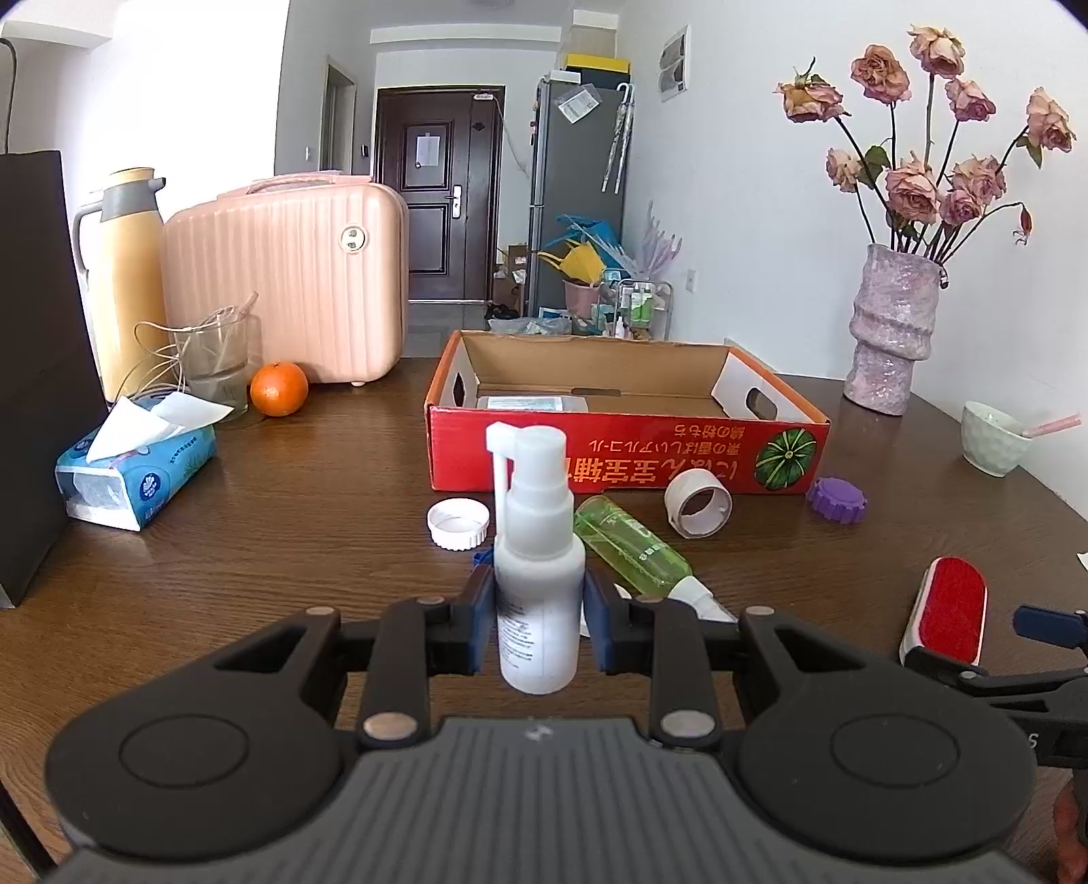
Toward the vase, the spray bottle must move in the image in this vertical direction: up.
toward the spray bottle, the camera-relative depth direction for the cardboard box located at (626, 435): closer
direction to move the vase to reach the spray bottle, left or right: left
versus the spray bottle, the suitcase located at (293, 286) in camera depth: farther
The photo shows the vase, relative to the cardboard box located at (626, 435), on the right.
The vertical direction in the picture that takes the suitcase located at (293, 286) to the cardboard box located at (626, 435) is down.
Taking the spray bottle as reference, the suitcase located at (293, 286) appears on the left side in the photo.
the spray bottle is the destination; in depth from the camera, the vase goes closer
